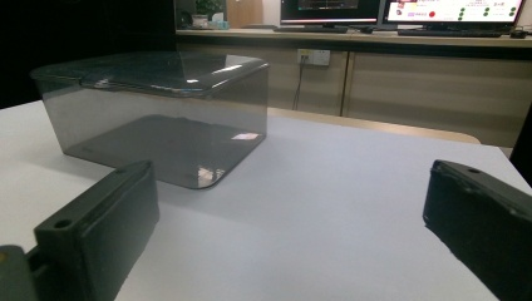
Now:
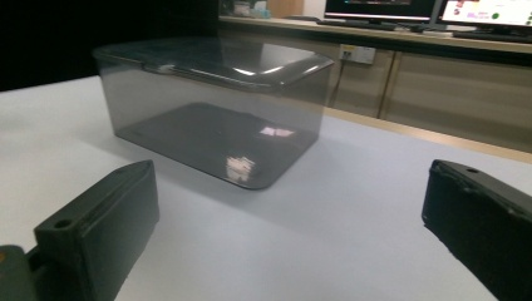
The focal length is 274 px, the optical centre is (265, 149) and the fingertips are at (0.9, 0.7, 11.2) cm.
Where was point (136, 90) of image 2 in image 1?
[79, 107]
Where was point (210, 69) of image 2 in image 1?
[145, 80]
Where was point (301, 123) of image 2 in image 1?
[244, 124]
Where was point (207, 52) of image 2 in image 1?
[146, 64]
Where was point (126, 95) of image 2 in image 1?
[71, 114]
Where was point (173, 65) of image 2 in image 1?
[108, 79]
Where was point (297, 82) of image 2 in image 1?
[231, 84]
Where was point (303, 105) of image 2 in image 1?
[241, 107]
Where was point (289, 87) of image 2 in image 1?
[220, 89]
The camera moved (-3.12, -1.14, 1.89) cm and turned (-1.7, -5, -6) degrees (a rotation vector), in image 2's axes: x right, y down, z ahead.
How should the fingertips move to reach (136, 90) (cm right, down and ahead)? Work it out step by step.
Same point in image 1: (79, 107)
Lens distortion: small, but the parallax is too slight for a reliable depth
Depth by eye ~ 28.0 cm
Right of the camera = (x - centre x) * depth / focal length = (136 - 265) * 28.0 / 274 = -13.2 cm
Down from the camera = (y - centre y) * depth / focal length = (90 - 149) * 28.0 / 274 = -6.0 cm
From the fingertips = (right, down, depth) - fingertips = (-13.2, -6.0, 28.0) - (0.9, 0.7, 11.2) = (-14.1, -6.7, 16.8) cm
Between the fingers? no
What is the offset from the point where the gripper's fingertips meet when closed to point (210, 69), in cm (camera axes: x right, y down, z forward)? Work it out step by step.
Same point in image 1: (145, 80)
Lens distortion: small
With the camera's turn undone = (145, 80) rotated by (1.7, 5, 6) degrees = (180, 63)
Shift in x = 180 - 210 = -30 px
Pixels from centre = 180 - 265 = -85 px
Depth = (focal length * move right - pixels from centre * move ahead) / shift = (274 * (-3.12) - (-85) * 1.89) / (-30) = (-854.88 - (-160.65)) / (-30) = -694.23 / (-30) = 23.1 cm
Right of the camera = (x - centre x) * depth / focal length = (210 - 265) * 23.1 / 274 = -4.6 cm
Down from the camera = (y - centre y) * depth / focal length = (69 - 149) * 23.1 / 274 = -6.7 cm
From the fingertips = (right, down, depth) - fingertips = (-4.6, -6.7, 23.1) - (0.9, 0.7, 11.2) = (-5.5, -7.4, 11.9) cm
Between the fingers? no
